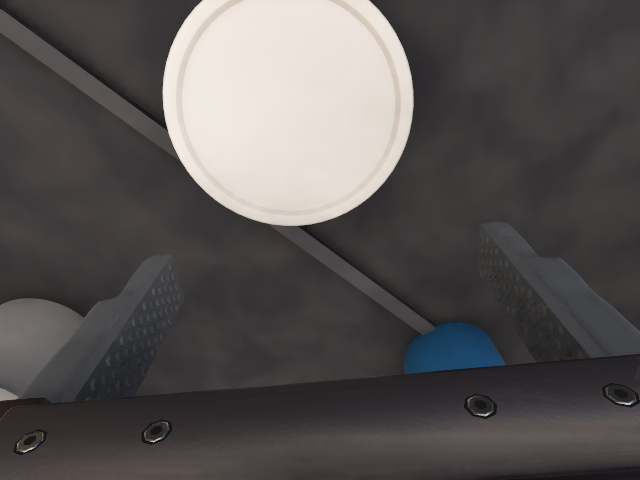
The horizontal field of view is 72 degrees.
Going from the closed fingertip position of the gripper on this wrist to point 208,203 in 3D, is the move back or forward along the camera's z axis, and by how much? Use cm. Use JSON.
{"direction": "forward", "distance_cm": 10.3}

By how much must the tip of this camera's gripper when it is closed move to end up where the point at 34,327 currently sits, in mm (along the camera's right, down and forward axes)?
(-174, 44, 102)

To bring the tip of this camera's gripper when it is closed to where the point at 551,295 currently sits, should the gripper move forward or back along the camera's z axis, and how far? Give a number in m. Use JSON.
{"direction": "back", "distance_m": 0.051}

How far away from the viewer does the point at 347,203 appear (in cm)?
18.3

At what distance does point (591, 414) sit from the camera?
64 millimetres

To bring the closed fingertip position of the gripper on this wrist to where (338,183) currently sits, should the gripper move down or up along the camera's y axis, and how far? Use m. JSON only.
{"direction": "up", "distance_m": 0.032}

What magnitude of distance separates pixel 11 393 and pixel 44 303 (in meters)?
0.08

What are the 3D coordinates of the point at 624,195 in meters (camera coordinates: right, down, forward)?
(0.189, -0.028, 0.274)

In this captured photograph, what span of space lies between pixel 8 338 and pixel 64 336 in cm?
3.0

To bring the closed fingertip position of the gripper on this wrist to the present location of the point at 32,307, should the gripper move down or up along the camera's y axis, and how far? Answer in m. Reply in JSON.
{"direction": "down", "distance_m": 0.034}

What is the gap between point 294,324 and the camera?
0.31 meters

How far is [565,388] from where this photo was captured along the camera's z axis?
6.8cm

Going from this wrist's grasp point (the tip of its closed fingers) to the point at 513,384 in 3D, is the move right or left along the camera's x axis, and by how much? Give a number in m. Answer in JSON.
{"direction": "right", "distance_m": 0.029}

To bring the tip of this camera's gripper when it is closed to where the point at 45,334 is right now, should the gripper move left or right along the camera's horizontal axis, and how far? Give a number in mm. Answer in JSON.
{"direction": "left", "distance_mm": 168}

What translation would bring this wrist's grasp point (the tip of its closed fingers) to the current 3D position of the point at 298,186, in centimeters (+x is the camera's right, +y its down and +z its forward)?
(-1.1, -3.0, 1.8)

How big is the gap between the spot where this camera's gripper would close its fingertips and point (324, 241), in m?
0.12

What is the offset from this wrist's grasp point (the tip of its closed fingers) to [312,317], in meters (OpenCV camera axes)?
(-0.007, 0.045, 0.143)

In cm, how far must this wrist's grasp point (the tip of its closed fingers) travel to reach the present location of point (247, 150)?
5.4

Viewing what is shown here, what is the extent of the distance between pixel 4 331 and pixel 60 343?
30 millimetres

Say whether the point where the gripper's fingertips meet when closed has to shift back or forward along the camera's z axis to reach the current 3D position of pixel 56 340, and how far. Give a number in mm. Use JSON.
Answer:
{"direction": "forward", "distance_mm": 104}
